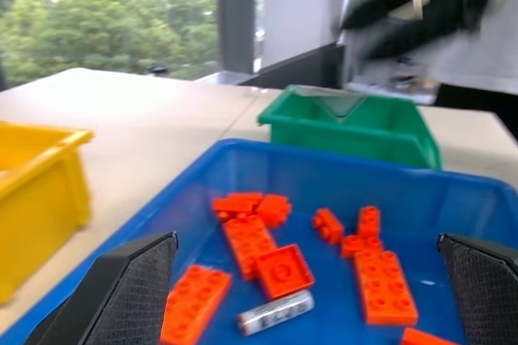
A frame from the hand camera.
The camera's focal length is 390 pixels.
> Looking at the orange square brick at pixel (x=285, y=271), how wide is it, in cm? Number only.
3.2
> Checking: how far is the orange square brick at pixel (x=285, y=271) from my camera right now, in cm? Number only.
25.3
